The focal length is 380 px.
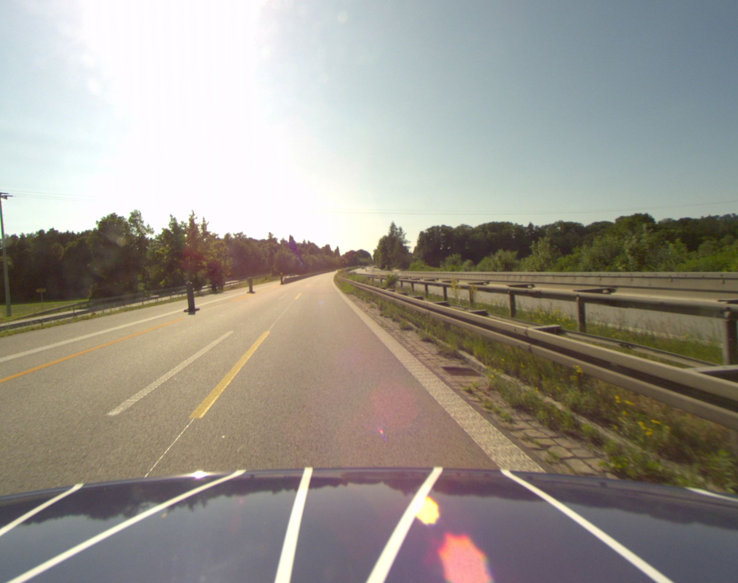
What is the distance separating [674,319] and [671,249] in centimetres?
2264

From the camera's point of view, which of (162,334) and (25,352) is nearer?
(25,352)

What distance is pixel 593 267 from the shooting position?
26.8 m

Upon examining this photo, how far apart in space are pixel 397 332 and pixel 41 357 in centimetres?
842

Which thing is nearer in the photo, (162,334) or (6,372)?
(6,372)

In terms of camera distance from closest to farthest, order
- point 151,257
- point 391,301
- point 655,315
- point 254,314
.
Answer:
point 655,315, point 391,301, point 254,314, point 151,257

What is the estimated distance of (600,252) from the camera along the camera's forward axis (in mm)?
26769

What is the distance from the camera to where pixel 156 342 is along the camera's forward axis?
8888 mm

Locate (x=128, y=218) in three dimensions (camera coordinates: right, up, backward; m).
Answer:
(-43.20, 12.92, -61.99)

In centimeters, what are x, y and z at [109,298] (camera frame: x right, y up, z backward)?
(-3382, -96, -4486)

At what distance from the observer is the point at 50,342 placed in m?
8.72

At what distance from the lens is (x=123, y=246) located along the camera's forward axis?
54.1 meters

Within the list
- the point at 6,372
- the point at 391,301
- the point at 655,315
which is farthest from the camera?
the point at 391,301

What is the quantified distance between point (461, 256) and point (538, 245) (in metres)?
22.0

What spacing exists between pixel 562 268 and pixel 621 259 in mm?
5361

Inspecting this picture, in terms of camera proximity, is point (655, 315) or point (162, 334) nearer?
point (655, 315)

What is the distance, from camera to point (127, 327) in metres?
11.5

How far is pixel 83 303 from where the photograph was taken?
39.6 m

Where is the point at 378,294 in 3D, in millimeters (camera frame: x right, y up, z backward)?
(218, -104, -16402)

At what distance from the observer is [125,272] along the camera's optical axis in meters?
54.2

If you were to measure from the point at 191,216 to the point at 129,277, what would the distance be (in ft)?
104

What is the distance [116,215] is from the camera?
54318mm

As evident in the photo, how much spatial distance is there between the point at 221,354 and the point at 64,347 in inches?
167
